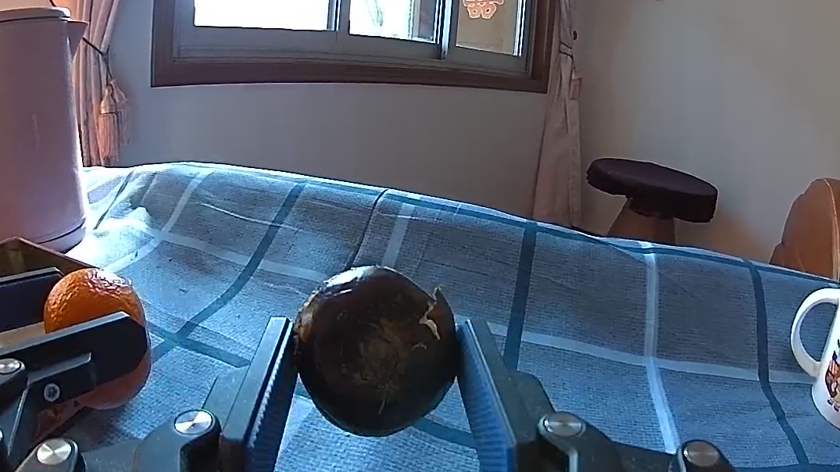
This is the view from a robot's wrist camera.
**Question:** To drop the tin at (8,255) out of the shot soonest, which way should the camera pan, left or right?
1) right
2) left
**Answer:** 1)

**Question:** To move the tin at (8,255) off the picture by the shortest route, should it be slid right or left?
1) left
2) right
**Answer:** 1)

